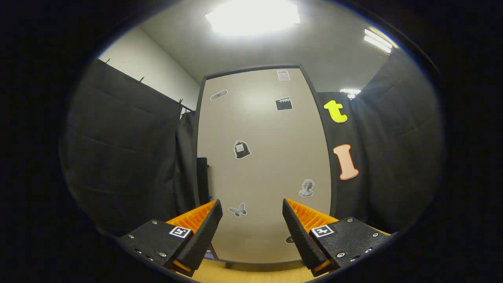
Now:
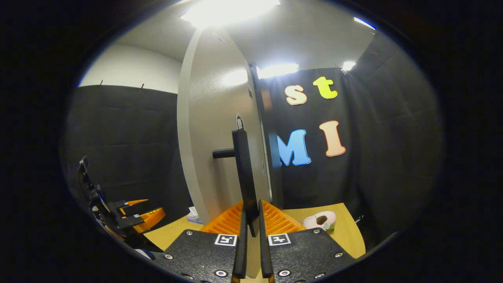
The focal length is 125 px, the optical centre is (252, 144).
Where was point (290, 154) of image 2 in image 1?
hidden
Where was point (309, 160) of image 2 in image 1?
hidden
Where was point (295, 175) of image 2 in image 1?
hidden
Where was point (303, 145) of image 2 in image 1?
hidden
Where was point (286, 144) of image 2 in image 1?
hidden
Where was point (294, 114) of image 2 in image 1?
hidden
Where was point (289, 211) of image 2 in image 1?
hidden
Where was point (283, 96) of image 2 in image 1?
hidden
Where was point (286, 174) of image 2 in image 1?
hidden
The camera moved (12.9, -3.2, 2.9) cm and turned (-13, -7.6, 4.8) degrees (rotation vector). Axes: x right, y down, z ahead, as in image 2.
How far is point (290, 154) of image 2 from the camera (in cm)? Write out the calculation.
In image 1: hidden, so can't triangulate
Estimated depth ≈ 92.8 cm
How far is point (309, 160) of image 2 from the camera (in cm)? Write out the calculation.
In image 1: hidden, so can't triangulate
Estimated depth ≈ 86.2 cm
